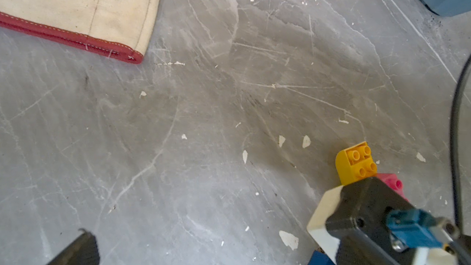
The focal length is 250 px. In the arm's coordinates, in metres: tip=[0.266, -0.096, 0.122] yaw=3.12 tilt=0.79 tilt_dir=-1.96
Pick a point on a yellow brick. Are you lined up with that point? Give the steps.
Yellow brick: at (356, 161)
Going straight down, the gripper lands at: (166, 210)
Offset right in the picture: about 0.182 m
Offset up in the picture: about 0.038 m
Picture right, in the arm's axes = (cos(yaw), sin(yaw)) = (cos(3.12), sin(3.12)) = (-1.000, 0.022)
Picture up, in the arm's axes = (-sin(yaw), cos(yaw)) = (-0.022, -1.000)
Move = offset right * picture right + offset up * picture up = 0.182 * (-1.000, 0.022) + 0.038 * (-0.022, -1.000) = (-0.183, -0.034) m
New position = tip + move = (0.266, -0.096) + (-0.183, -0.034) = (0.083, -0.130) m
Distance to move = sqrt((-0.183)^2 + (-0.034)^2) = 0.186 m
Lined up (within 0.02 m)? 0.186 >= 0.02, so no
